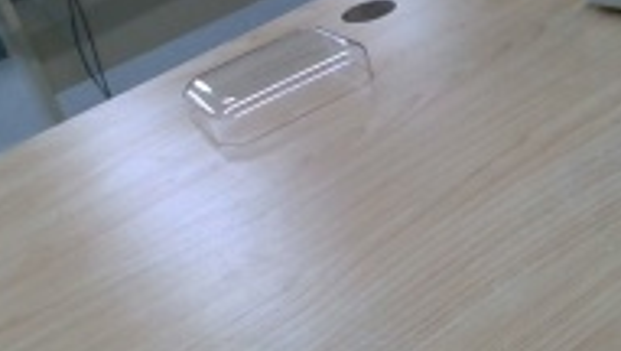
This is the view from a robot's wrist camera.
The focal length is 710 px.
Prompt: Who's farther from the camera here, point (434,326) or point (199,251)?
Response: Point (199,251)

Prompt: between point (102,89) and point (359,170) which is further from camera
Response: Point (102,89)

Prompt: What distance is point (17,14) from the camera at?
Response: 121.0 cm

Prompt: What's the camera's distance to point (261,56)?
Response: 60.4 cm

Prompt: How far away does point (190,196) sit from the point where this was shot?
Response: 46.3 cm

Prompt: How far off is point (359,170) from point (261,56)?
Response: 20.9 cm

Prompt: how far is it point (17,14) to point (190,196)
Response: 92.0 cm

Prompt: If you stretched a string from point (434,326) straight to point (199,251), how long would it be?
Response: 15.0 cm

